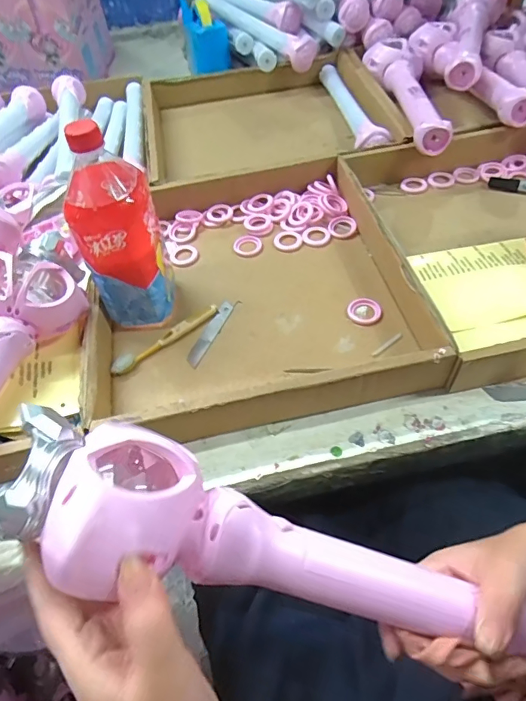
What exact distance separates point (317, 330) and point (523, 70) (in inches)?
22.46

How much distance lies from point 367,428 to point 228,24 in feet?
2.799

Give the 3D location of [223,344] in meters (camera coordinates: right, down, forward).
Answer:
(-0.044, -0.007, 0.528)

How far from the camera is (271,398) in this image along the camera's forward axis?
1.413 ft

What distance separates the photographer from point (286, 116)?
2.691ft

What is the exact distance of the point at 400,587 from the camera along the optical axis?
281 millimetres

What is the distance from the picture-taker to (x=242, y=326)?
0.542m

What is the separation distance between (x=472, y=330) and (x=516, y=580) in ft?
0.925

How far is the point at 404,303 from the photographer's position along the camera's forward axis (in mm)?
520

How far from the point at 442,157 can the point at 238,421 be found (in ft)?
1.661

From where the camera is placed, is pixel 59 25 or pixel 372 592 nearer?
pixel 372 592

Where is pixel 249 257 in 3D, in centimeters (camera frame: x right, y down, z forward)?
(-1.8, -12.2, 61.3)

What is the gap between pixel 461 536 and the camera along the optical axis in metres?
0.501

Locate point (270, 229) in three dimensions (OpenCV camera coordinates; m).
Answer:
(0.010, -0.167, 0.646)

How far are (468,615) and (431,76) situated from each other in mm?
891

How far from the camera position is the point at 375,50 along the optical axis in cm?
81.4

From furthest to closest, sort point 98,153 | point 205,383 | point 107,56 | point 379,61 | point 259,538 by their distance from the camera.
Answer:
point 107,56, point 379,61, point 205,383, point 98,153, point 259,538

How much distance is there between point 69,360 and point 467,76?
0.667m

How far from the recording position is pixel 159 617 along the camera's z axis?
216 millimetres

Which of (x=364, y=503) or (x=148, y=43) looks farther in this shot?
(x=148, y=43)

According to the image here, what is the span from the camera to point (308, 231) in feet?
2.063

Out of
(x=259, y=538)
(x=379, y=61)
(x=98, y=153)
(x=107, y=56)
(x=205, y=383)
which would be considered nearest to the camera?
(x=259, y=538)

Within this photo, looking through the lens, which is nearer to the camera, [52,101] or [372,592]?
[372,592]
